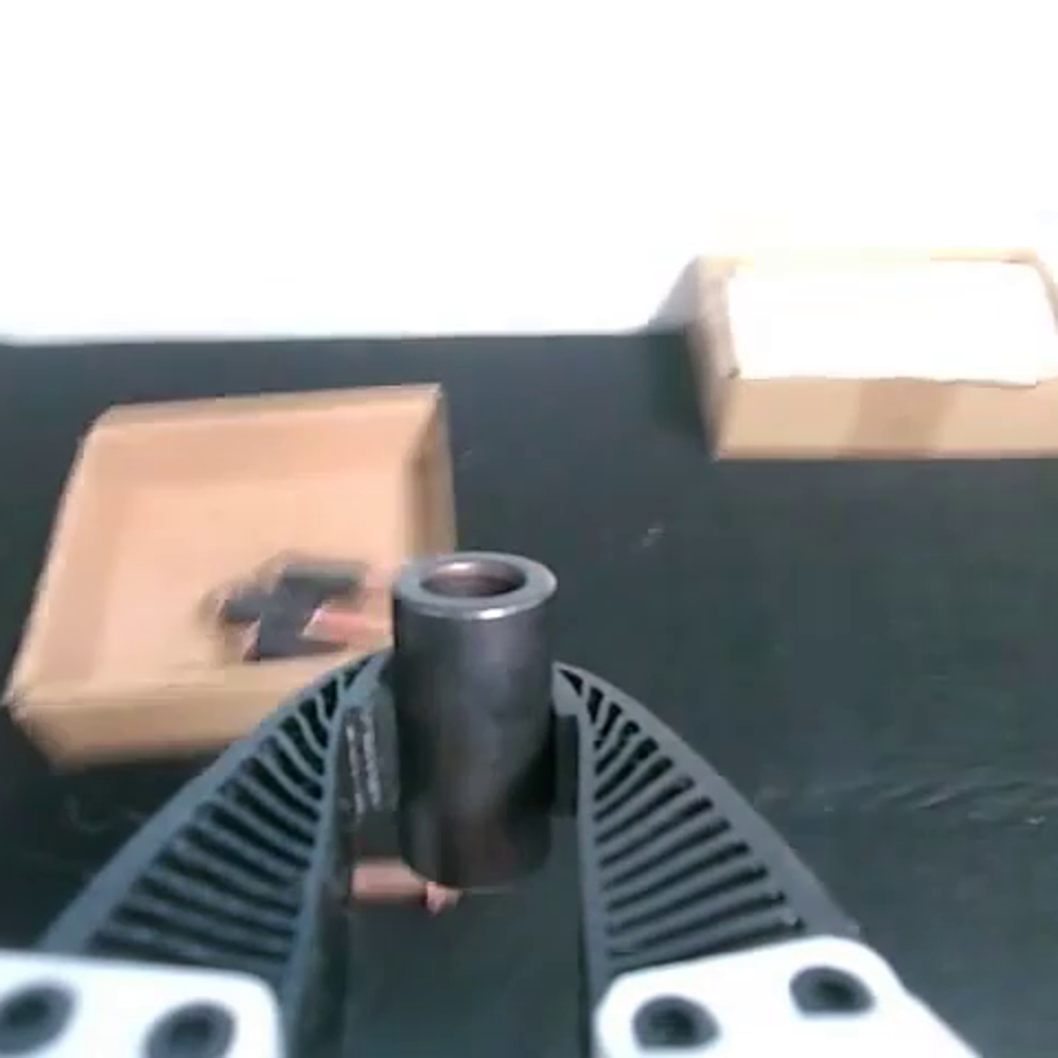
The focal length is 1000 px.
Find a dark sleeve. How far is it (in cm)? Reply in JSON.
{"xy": [470, 706], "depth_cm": 11.7}
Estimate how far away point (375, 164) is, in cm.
49.6
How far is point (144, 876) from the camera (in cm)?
8.8
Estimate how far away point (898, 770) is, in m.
0.37
